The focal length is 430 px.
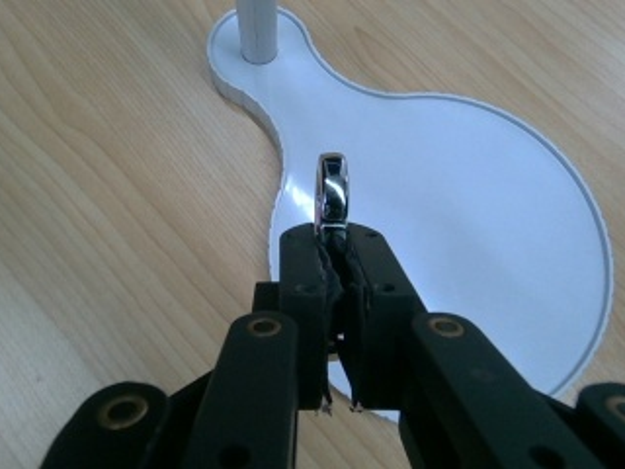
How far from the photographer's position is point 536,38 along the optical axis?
26.2 cm

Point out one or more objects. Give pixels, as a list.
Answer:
- small silver ring (331, 190)

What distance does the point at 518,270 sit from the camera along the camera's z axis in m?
0.213

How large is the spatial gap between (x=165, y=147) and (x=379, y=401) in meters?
0.195

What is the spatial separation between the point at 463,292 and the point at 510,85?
0.429 ft

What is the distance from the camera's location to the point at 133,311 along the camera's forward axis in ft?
0.687

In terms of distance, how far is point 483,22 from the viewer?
0.263m

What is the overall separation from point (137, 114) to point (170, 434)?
21.9cm

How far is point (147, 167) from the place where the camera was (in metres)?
0.228

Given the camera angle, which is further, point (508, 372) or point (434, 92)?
point (434, 92)

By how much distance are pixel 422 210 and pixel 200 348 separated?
0.430 feet

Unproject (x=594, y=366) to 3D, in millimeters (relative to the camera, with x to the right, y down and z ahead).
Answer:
(140, 65, 216)

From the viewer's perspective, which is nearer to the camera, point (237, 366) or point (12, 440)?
point (237, 366)

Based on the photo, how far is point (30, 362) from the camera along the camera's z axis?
0.201m

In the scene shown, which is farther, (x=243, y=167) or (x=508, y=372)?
(x=243, y=167)

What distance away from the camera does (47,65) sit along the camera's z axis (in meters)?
0.240

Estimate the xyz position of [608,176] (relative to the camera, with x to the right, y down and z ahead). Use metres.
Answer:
(0.164, -0.032, 0.242)

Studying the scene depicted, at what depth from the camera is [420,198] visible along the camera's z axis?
220mm
